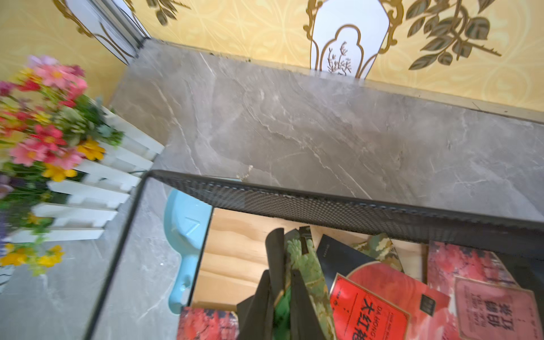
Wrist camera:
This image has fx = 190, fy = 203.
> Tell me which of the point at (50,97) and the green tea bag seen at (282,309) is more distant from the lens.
the point at (50,97)
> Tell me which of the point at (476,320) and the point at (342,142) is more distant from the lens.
the point at (342,142)
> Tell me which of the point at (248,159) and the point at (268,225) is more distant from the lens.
the point at (248,159)
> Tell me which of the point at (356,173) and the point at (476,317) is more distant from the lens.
the point at (356,173)
